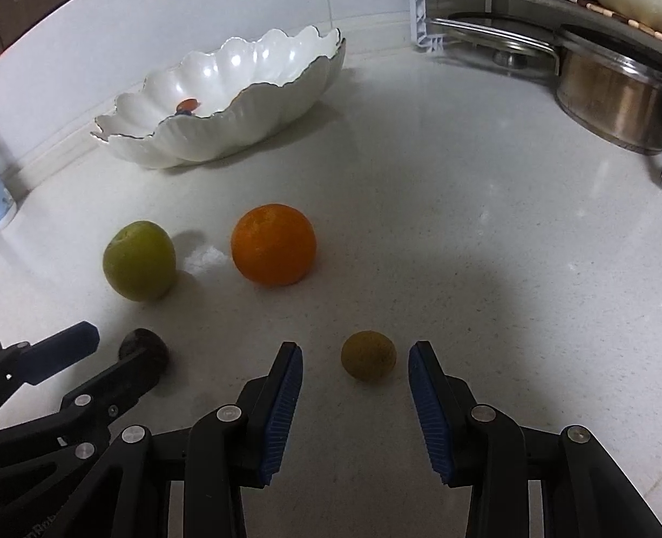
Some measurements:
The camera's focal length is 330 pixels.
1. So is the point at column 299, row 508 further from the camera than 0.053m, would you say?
yes
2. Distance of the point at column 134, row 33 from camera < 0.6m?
yes
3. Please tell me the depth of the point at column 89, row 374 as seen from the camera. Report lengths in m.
about 0.162m
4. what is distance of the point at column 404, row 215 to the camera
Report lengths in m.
about 0.200m
